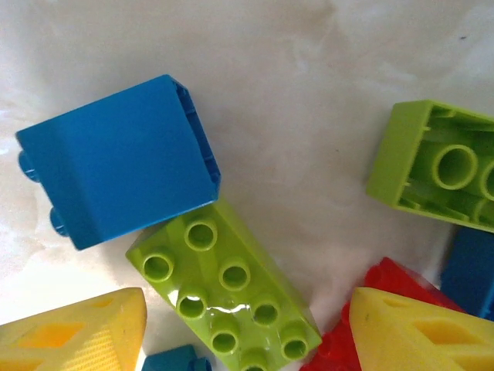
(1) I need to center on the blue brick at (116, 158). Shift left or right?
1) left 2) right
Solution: 1
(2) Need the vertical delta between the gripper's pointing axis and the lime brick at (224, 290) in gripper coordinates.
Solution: up by 0.004 m
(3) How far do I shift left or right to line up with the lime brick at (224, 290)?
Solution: left by 0.008 m
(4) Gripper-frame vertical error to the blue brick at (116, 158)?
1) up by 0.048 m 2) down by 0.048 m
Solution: 1
